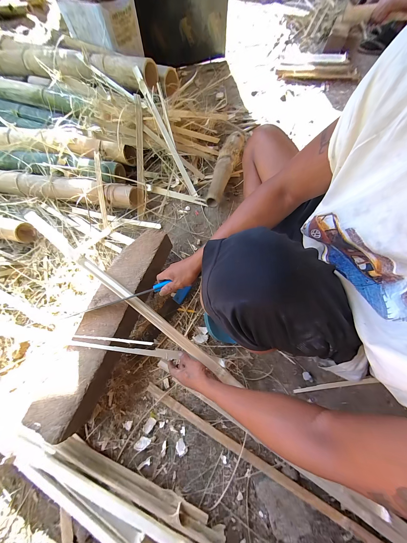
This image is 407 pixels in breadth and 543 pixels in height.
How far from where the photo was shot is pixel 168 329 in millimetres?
522

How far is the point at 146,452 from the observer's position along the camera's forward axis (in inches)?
20.67

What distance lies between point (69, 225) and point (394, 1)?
7.960ft

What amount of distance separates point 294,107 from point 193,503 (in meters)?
1.813

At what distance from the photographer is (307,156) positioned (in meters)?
0.299

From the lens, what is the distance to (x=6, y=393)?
616 millimetres

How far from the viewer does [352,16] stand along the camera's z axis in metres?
1.462

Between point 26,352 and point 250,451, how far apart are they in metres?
0.777

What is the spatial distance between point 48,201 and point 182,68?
1307 millimetres

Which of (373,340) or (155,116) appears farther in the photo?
(155,116)

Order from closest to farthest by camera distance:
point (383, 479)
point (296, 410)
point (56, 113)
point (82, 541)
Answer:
point (383, 479)
point (296, 410)
point (82, 541)
point (56, 113)

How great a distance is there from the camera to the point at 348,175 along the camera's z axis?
0.246m

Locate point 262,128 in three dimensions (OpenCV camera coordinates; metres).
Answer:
(0.166, -0.400, 0.538)

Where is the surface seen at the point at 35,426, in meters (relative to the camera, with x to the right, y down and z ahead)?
(-0.388, 0.358, 0.445)

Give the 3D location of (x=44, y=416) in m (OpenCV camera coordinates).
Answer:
(-0.371, 0.339, 0.450)

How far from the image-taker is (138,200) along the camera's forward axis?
2.606 ft

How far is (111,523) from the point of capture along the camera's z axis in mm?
434

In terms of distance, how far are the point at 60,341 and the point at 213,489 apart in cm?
63.8

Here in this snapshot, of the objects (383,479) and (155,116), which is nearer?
(383,479)

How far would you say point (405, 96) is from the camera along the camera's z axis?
17.4 centimetres

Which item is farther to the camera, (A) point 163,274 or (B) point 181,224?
(B) point 181,224

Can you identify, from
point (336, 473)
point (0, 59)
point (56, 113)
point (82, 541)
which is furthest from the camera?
point (0, 59)

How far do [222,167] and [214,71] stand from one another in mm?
1106
